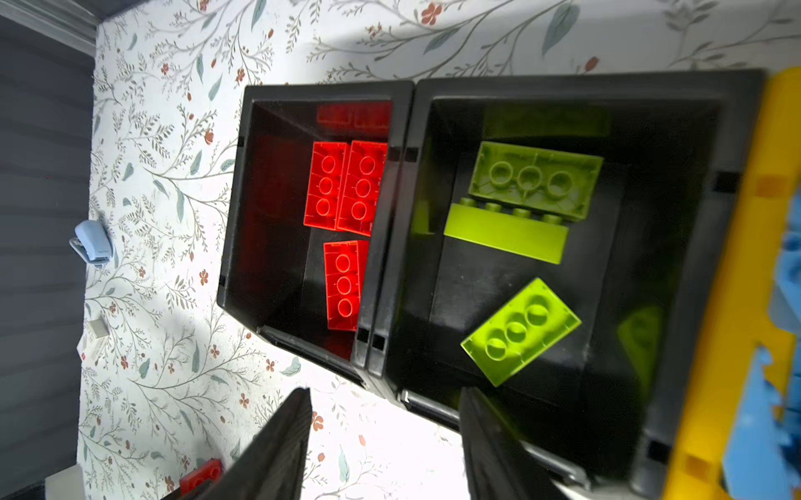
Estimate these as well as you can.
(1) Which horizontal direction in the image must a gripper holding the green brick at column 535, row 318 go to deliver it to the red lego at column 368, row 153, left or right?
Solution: left
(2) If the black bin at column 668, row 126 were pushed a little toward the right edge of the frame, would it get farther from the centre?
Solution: yes
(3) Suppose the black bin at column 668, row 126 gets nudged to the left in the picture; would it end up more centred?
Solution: yes
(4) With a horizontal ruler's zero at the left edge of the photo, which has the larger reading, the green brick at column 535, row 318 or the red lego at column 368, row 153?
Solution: the green brick
